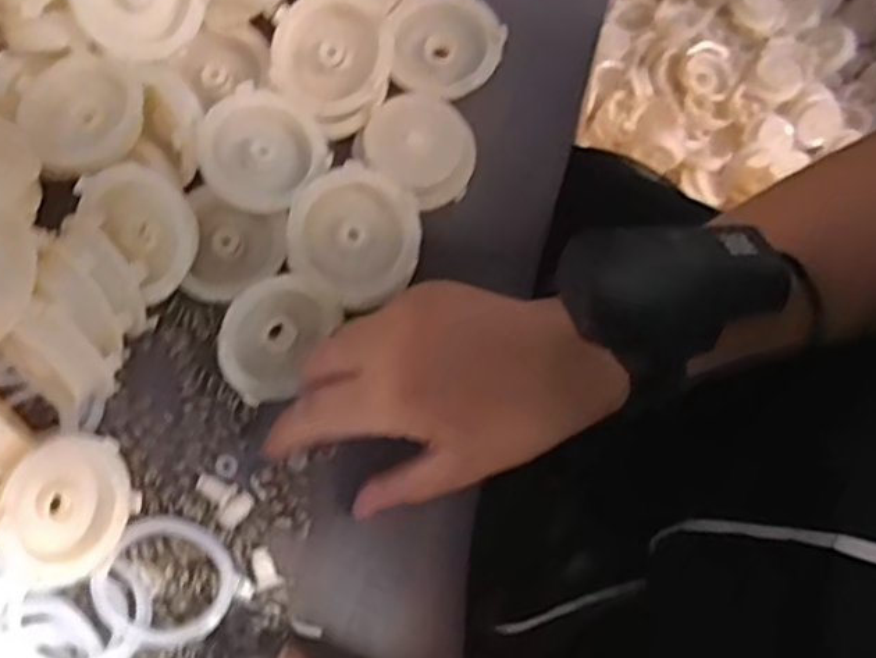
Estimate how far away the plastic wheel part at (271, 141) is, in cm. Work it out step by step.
Endpoints: (205, 113), (295, 196)
Actual span ~ 5.2 cm
Span in the image = sqrt((295 - 205)**2 + (196 - 113)**2) = 122 px
Focal length ~ 840 px
Depth = focal length * actual span / span in the image = 840 * 5.2 / 122 = 35.8 cm
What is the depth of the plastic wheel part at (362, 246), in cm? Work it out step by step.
Endpoints: (298, 194), (412, 277)
Actual span ~ 5.9 cm
Span in the image = sqrt((412 - 298)**2 + (277 - 194)**2) = 141 px
Depth = focal length * actual span / span in the image = 840 * 5.9 / 141 = 35.1 cm
